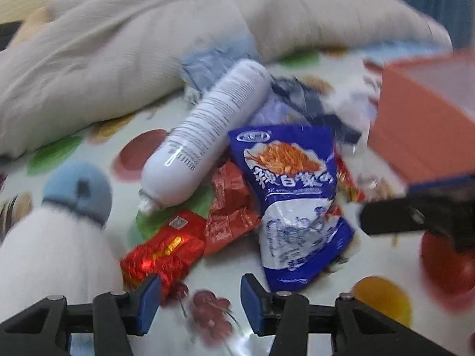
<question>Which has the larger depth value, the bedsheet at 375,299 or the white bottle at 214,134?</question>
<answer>white bottle</answer>
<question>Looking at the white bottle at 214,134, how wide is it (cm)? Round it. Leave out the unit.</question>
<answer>5</answer>
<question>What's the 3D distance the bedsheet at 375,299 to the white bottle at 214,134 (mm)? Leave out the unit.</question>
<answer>226</answer>
